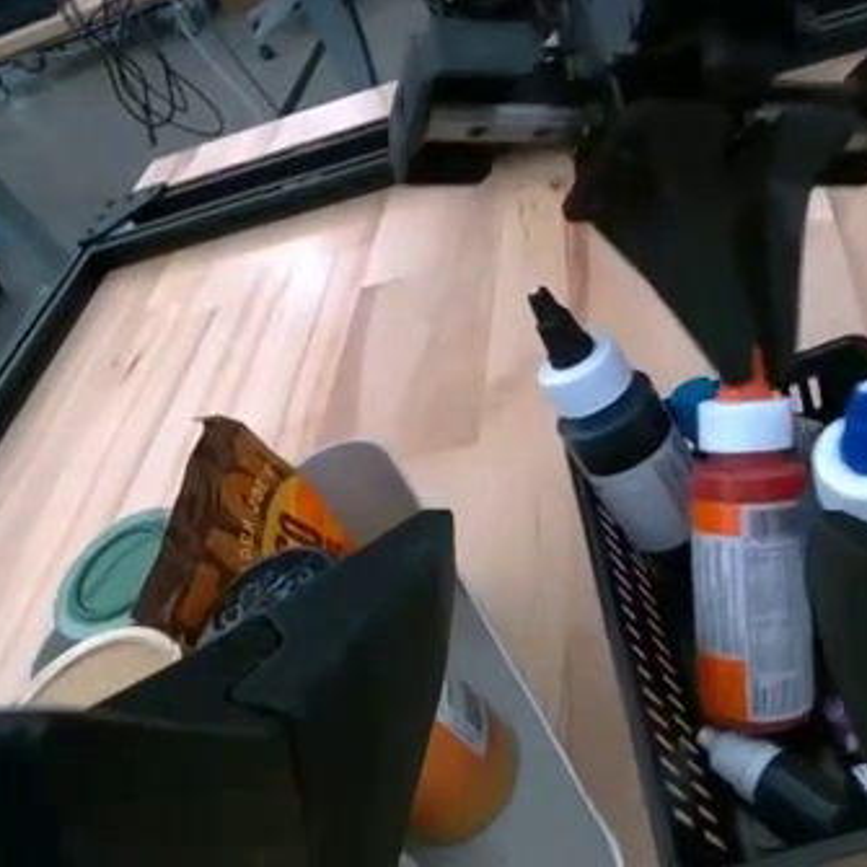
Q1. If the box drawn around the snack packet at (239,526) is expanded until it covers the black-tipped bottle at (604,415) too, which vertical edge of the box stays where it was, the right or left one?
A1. left

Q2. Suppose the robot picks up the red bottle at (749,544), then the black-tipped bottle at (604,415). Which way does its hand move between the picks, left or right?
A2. left

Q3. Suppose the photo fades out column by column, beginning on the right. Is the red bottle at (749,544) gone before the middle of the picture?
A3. yes

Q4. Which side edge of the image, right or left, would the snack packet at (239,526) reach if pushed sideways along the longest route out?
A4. right

